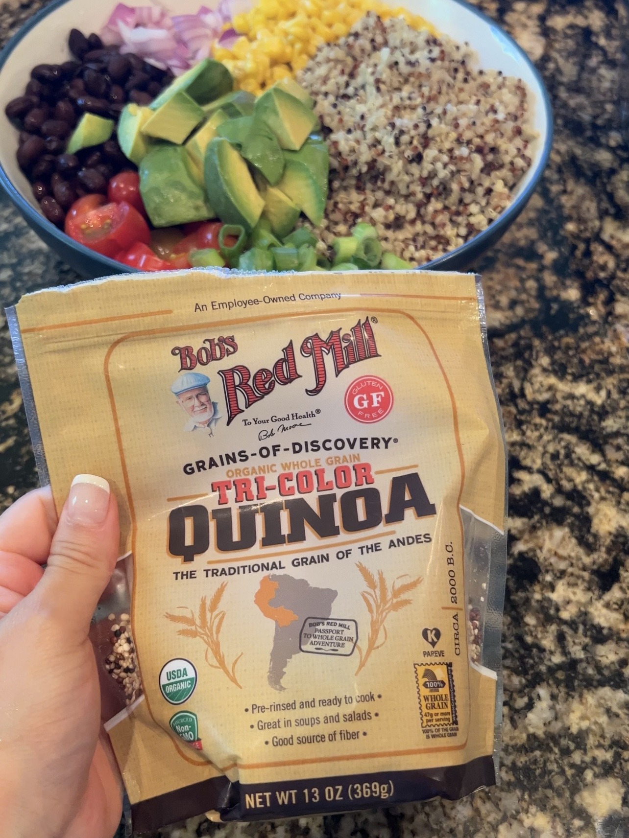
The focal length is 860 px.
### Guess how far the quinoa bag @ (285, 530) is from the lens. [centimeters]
Depth: 25.3 centimeters.

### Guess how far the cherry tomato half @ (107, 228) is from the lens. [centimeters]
Depth: 35.4 centimeters.

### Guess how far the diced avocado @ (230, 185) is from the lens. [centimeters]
Depth: 35.0 centimeters.

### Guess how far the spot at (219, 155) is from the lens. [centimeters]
Depth: 35.1 centimeters.

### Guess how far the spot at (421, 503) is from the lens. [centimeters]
Depth: 25.6 centimeters.

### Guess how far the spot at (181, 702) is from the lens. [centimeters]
Depth: 24.5 centimeters.

